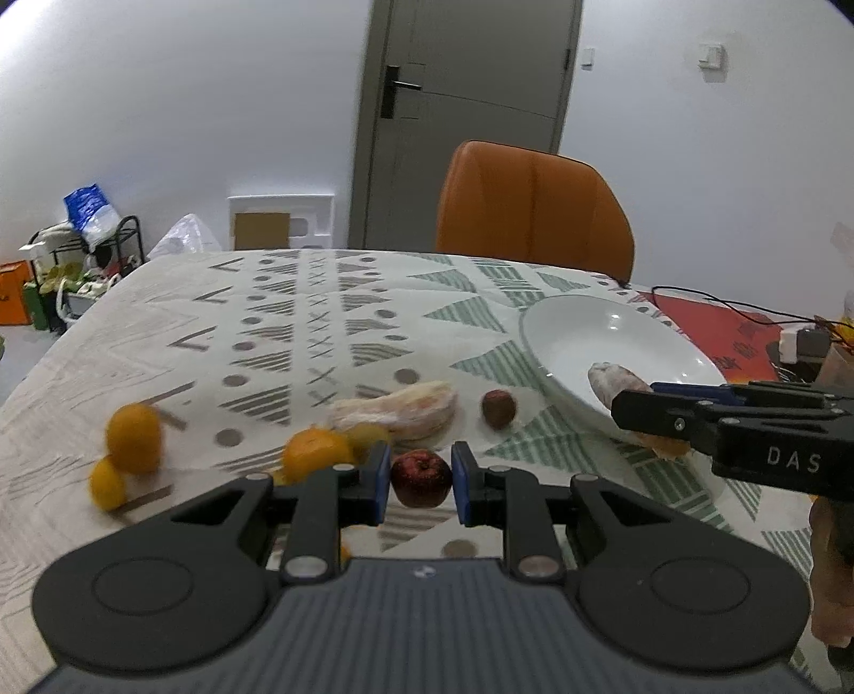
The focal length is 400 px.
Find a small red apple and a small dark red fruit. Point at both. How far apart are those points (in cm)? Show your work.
Small red apple: at (422, 476), depth ≈ 12.6 cm
Small dark red fruit: at (499, 409), depth ≈ 26.0 cm
Offset in the image plane ≈ 5.1 cm
Depth offset = 26.0 − 12.6 = 13.4 cm
Distance = √(offset in the image plane² + depth offset²) = √(5.1² + 13.4²) = 14.3 cm
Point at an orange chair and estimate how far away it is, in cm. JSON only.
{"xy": [534, 206], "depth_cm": 78.1}
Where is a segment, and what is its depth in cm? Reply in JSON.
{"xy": [614, 379], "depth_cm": 17.8}
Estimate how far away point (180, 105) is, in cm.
117.8
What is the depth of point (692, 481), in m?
0.237
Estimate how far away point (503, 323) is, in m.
0.381
